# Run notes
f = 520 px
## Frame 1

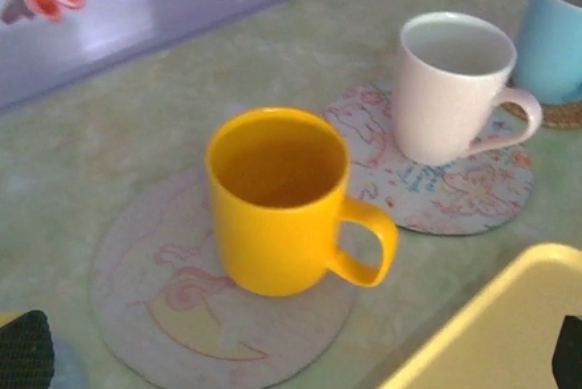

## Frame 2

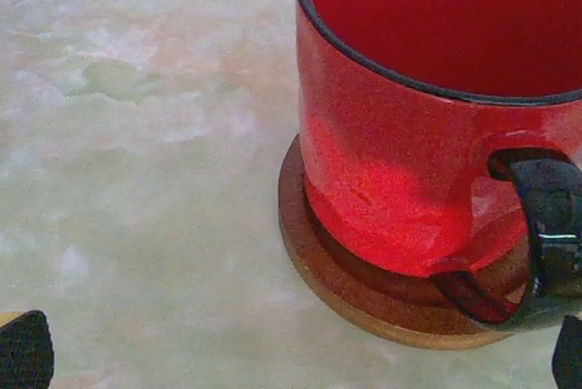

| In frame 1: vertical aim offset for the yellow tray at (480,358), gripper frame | Down: 193 mm |
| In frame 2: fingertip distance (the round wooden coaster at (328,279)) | 77 mm |
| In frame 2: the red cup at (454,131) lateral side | Right |
